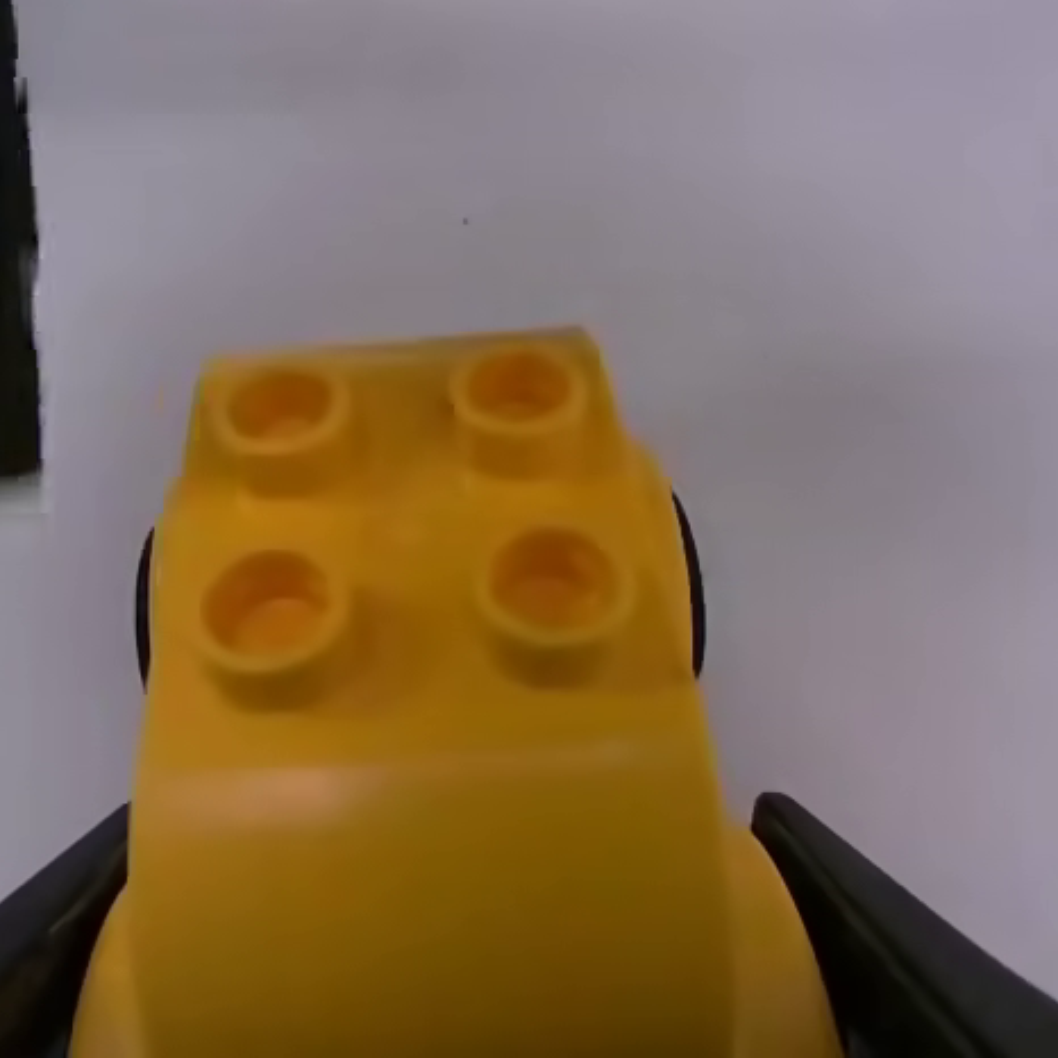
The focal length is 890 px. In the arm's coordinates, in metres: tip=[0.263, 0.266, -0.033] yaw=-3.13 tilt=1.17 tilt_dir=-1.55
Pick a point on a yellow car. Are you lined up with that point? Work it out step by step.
Yellow car: pixel (409, 582)
Where the gripper would land if lowered vertically: (463, 850)
Offset right in the image ≈ -0.003 m
Offset up in the image ≈ 0.004 m
Image right, in the arm's axes = (cos(yaw), sin(yaw)) = (cos(-3.13), sin(-3.13)) = (-1.000, -0.012)
Image up, in the arm's axes = (-sin(yaw), cos(yaw)) = (0.012, -1.000)
Move = offset right * image right + offset up * image up = -0.003 * (-1.000, -0.012) + 0.004 * (0.012, -1.000) = (0.003, -0.004) m
Goal = tip + move = (0.263, 0.266) + (0.003, -0.004) = (0.266, 0.262) m
Distance to move = sqrt(0.003^2 + (-0.004)^2) = 0.005 m
Lined up (within 0.02 m)? 0.005 < 0.02, so yes
